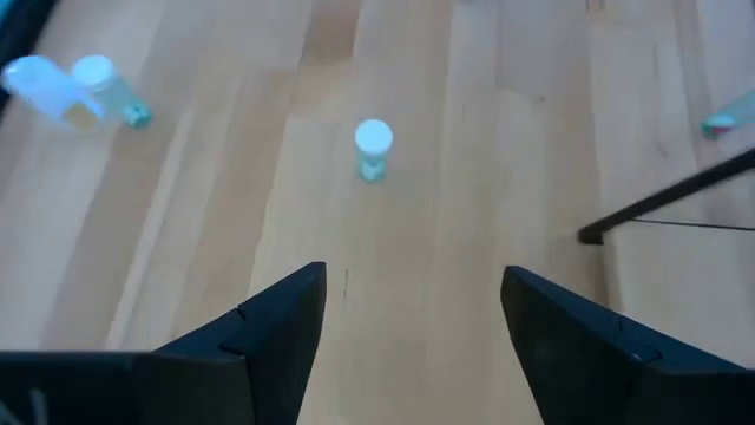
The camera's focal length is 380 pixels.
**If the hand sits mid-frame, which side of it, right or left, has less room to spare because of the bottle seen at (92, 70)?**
Left

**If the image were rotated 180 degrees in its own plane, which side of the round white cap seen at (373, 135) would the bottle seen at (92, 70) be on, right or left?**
Right

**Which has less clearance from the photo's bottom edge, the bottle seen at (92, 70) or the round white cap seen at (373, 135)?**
The round white cap

